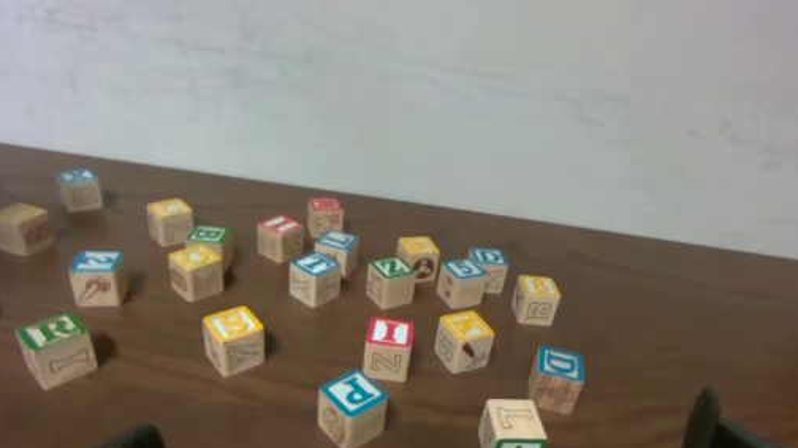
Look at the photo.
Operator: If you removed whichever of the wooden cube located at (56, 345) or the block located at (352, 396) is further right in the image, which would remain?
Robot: the wooden cube
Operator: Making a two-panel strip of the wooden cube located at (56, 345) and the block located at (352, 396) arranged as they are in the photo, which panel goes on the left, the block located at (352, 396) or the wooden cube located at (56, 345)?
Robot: the wooden cube
